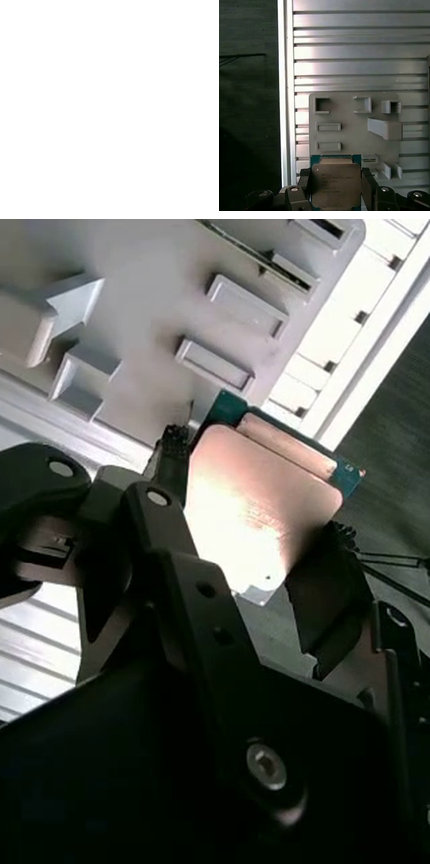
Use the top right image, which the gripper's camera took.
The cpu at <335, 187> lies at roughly 0.147 metres from the camera.
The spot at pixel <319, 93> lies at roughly 0.429 metres from the camera.
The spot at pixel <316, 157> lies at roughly 0.163 metres from the camera.
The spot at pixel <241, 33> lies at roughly 1.274 metres from the camera.
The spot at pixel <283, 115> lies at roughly 0.424 metres from the camera.
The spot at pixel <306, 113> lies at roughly 0.427 metres from the camera.
